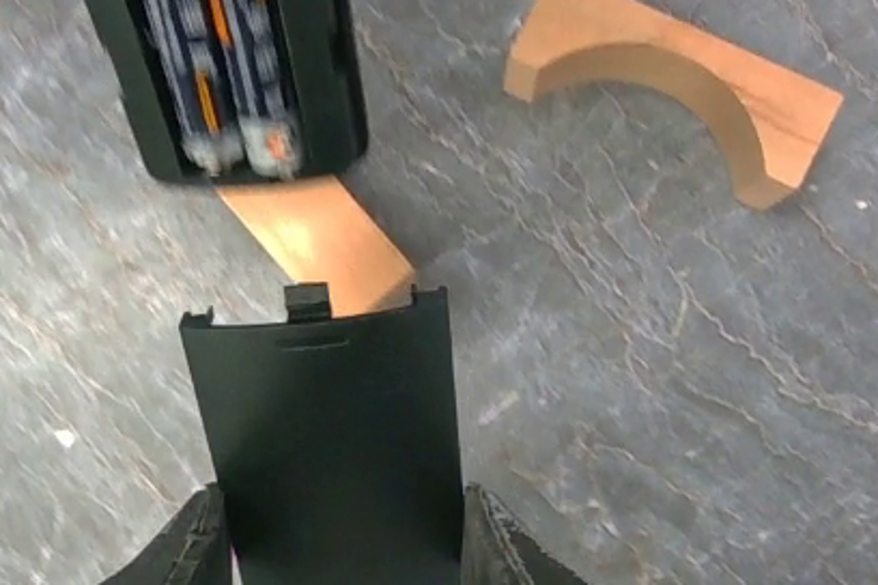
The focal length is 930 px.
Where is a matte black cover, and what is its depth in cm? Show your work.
Location: (328, 409)
Endpoints: (218, 474), (460, 447)
Apparent size = √((460 - 218)² + (474 - 447)²) = 244 px
Actual size ≈ 3.7 cm
Distance from the camera = focal length · actual size / apparent size = 930 · 3.7 / 244 = 14.1 cm
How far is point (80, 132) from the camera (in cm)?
25.9
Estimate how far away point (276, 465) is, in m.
0.141
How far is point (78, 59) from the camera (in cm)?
25.9
